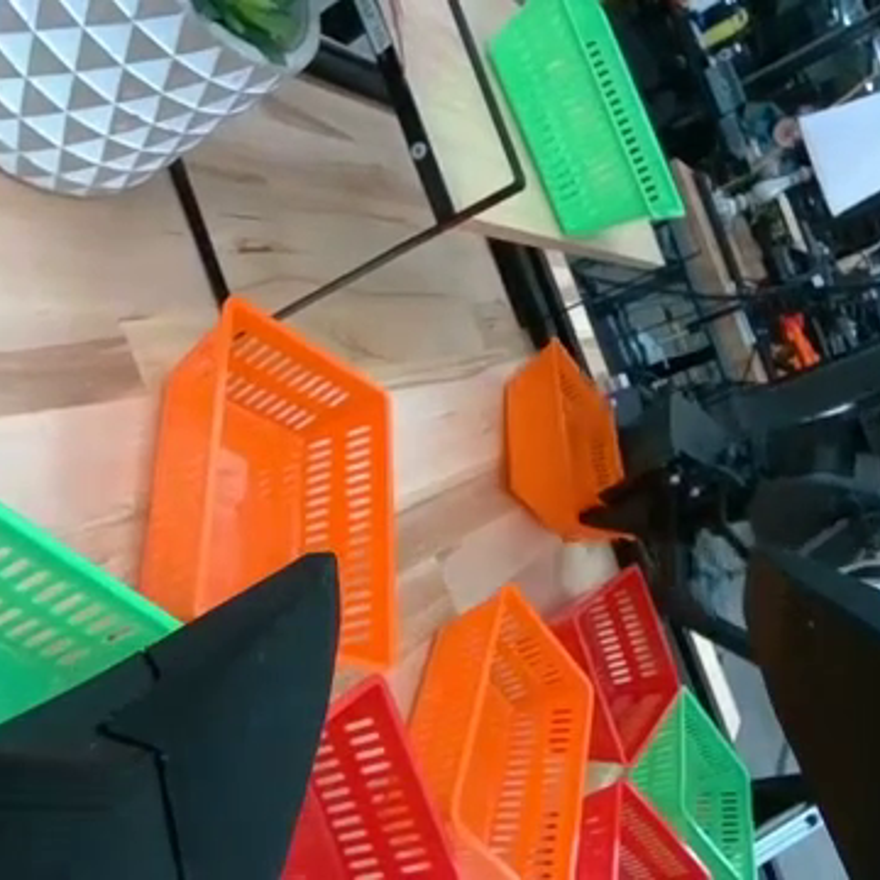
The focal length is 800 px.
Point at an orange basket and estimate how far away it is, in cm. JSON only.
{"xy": [275, 426], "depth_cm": 43.1}
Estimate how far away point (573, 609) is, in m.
0.589
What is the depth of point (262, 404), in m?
0.417
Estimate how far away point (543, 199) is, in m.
0.496
